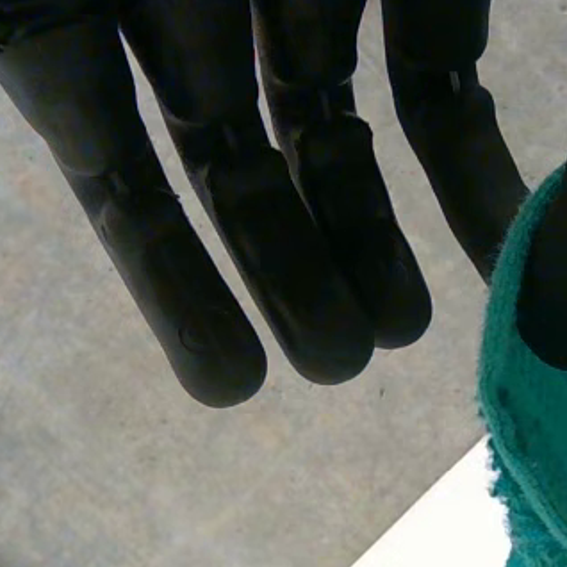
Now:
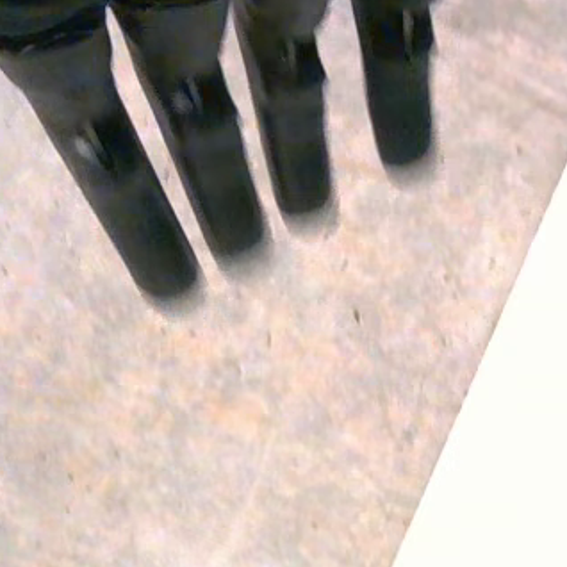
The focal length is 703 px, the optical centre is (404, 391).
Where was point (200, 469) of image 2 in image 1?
[221, 457]
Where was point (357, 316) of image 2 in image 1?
[382, 392]
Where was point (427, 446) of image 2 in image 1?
[393, 505]
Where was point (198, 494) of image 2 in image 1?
[212, 475]
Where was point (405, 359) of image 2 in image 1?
[404, 437]
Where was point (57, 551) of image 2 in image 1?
[88, 476]
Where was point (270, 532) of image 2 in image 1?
[252, 523]
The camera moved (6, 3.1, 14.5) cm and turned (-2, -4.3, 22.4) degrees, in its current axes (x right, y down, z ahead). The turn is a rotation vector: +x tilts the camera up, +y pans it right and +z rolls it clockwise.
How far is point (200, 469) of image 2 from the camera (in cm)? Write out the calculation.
Match in image 1: (221, 457)
Lens distortion: small
Without the rotation = (221, 457) rotated by (2, 4.3, -22.4) degrees = (309, 486)
Disparity in x = 309 − 200 = 109 px
Pixels from centre = 309 − 404 = -95 px
Depth = (focal length × move right − pixels from centre × move ahead) ÷ disparity = (703 × 6 − (-95) × 14.5) ÷ 109 = (4218 − (-1377.5)) ÷ 109 = 5595.5 ÷ 109 = 51.3 cm
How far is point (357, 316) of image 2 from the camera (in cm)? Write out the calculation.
Match in image 1: (382, 392)
Lens distortion: small
Without the rotation = (382, 392) rotated by (2, 4.3, -22.4) degrees = (431, 366)
Disparity in x = 431 − 357 = 74 px
Pixels from centre = 431 − 404 = 27 px
Depth = (focal length × move right − pixels from centre × move ahead) ÷ disparity = (703 × 6 − 27 × 14.5) ÷ 74 = (4218 − 391.5) ÷ 74 = 3826.5 ÷ 74 = 51.7 cm
